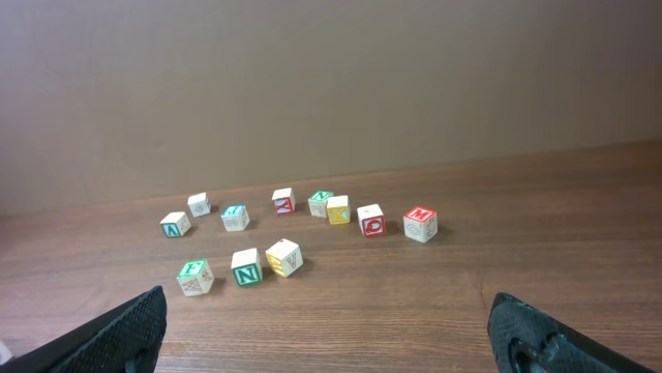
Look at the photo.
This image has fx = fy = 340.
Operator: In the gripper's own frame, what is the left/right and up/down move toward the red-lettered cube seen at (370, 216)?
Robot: right by 5.4 cm and down by 14.8 cm
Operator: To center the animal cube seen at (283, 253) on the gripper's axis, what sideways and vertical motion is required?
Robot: left by 5.4 cm and down by 16.8 cm
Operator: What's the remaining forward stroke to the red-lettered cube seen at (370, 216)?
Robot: 31.2 cm
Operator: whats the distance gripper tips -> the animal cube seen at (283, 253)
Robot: 31.2 cm
